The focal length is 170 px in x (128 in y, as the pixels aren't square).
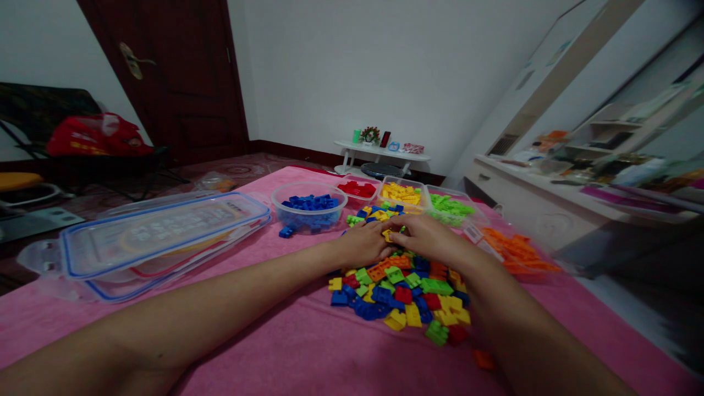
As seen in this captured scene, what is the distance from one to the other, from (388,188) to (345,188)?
0.625ft

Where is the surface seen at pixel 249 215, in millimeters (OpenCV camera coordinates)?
(-195, 49, 335)

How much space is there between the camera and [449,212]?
0.485 m

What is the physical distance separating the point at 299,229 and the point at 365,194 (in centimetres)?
22.6

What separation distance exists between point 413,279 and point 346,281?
0.323 ft

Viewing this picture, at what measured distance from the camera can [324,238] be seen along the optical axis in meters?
0.342

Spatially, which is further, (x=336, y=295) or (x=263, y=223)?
(x=263, y=223)

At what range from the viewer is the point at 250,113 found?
2.115 m

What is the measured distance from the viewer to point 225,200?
0.372m

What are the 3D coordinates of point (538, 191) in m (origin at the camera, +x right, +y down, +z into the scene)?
(0.692, -0.025, 0.612)

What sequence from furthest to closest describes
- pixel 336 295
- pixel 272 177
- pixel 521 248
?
1. pixel 272 177
2. pixel 521 248
3. pixel 336 295

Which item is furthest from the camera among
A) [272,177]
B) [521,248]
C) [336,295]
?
[272,177]

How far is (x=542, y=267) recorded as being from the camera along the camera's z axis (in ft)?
0.933

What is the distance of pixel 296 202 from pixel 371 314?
0.302 m

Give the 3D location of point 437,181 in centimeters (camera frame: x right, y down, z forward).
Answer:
(99.8, -22.6, 190.0)

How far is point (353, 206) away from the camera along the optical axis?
46.2 centimetres

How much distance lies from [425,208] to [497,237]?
16.4 centimetres

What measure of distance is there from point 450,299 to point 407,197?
0.363 m

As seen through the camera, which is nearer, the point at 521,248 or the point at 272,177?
the point at 521,248

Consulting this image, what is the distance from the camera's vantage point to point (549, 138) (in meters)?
1.016

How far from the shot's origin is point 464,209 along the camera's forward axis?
500mm

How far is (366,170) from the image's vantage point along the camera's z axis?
1.201 m

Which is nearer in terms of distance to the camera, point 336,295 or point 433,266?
point 336,295
